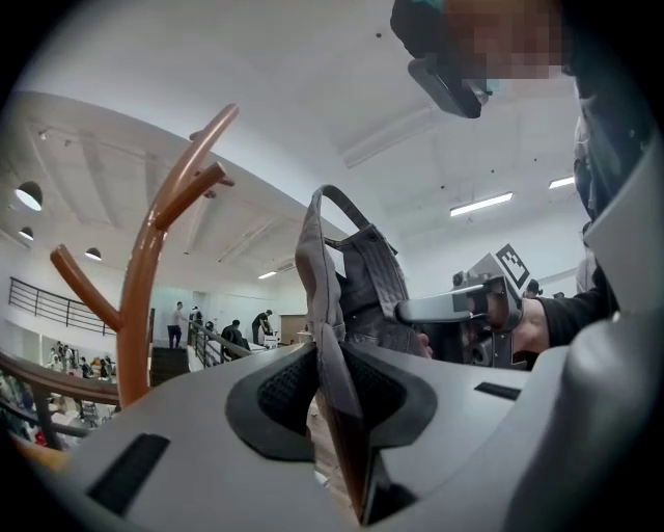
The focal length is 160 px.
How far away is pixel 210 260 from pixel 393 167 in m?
6.260

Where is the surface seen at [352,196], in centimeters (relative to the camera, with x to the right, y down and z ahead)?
(29.5, -96.0, 203.5)

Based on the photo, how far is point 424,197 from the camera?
2.751 meters

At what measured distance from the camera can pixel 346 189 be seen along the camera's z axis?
76.05 inches

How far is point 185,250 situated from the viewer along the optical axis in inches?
161.77

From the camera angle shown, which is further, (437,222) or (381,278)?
(437,222)

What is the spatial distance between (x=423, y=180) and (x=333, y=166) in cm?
175.4

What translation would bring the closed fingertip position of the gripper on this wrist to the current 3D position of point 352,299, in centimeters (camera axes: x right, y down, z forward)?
(1.4, -2.0, 4.5)

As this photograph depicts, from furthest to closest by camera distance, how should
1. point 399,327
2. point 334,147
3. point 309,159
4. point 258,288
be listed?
point 258,288, point 334,147, point 309,159, point 399,327

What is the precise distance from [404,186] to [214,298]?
6670 mm

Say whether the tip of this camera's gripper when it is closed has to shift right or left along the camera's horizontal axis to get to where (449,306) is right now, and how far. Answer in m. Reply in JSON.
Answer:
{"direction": "right", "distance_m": 0.122}

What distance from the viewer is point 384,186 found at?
2578 millimetres

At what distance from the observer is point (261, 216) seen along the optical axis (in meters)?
3.301

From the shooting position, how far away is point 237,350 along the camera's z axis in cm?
135.2

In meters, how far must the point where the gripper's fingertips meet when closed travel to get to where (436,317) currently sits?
0.110

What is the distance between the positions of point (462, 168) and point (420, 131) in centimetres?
124.1

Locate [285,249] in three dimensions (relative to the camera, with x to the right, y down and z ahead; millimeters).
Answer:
(-1400, -527, 4768)

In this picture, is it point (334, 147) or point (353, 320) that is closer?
point (353, 320)

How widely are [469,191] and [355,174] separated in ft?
7.876

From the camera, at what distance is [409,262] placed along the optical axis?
12.698 feet

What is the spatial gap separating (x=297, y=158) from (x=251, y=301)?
5592 millimetres

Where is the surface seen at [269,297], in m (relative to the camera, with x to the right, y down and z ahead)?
(-2.423, 1.221, 5.888)

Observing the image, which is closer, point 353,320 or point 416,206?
point 353,320

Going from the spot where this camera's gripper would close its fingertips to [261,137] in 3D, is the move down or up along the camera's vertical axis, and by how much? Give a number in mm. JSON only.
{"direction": "up", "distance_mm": 1076}

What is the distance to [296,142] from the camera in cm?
132.9

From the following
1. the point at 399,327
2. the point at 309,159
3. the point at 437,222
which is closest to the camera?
the point at 399,327

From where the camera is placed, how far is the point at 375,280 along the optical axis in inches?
6.20
